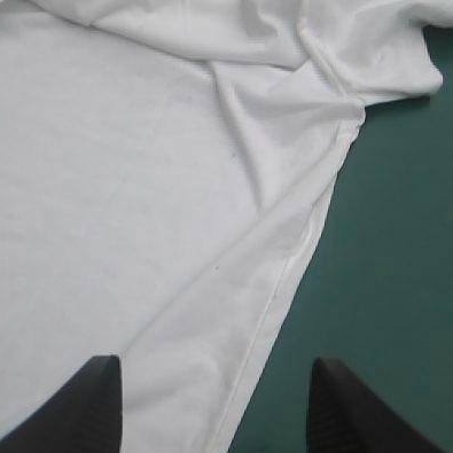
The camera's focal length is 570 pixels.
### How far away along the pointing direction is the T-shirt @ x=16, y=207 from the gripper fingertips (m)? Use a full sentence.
Counting only the direction the gripper points, the T-shirt @ x=16, y=207 is ahead of the jaw tips by 0.310 metres.

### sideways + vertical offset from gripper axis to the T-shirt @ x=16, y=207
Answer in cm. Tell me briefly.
Go 14.7 centimetres to the left and 5.0 centimetres down.

